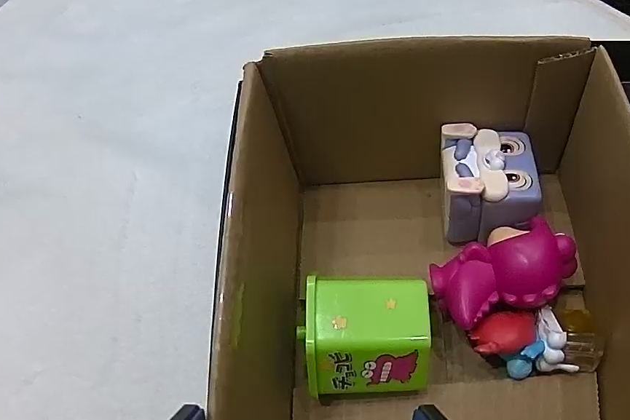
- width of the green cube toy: 0.049 m
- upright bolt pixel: upright bolt not found
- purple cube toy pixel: (x=493, y=181)
